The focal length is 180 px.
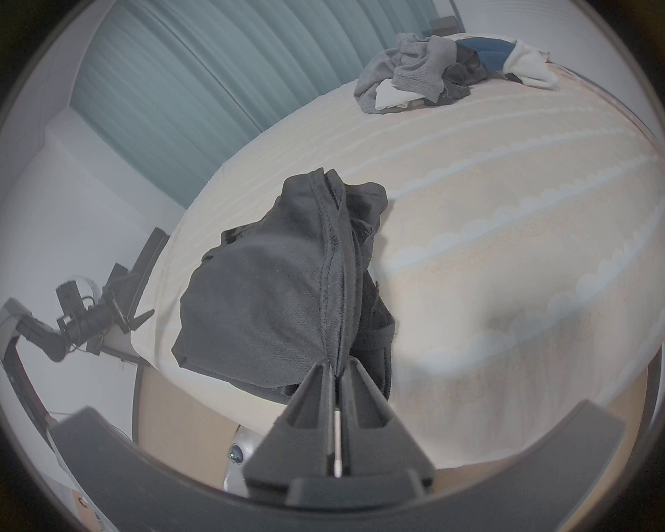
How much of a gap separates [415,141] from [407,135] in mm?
24

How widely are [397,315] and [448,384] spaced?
2.06 inches

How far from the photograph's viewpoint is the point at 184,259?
0.430m

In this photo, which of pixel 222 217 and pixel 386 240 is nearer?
pixel 386 240

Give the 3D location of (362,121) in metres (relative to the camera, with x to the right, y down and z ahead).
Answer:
(0.061, -0.289, 0.298)

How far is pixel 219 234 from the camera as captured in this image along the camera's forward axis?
1.148ft

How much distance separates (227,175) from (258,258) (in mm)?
826

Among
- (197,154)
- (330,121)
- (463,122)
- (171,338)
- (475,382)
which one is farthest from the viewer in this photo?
(197,154)

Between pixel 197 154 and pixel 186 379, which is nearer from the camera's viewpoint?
pixel 186 379

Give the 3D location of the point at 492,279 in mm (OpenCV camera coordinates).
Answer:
(102, 8, 91)

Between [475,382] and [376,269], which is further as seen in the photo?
[376,269]

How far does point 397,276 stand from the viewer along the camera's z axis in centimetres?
12.6

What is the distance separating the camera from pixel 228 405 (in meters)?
0.144

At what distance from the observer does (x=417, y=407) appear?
0.261ft

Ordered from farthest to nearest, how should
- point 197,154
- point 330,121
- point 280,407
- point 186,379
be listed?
point 197,154 > point 330,121 > point 186,379 > point 280,407

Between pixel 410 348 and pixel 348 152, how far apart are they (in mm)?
274

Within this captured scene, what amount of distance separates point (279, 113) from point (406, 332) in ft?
5.812

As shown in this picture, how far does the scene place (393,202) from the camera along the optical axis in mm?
161

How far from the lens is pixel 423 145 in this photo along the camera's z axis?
181 mm

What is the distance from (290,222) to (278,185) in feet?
0.633

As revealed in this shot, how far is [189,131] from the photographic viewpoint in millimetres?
1172

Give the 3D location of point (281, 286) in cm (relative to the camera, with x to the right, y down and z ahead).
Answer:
(-4.1, 1.6, 14.2)

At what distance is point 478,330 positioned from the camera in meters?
0.083
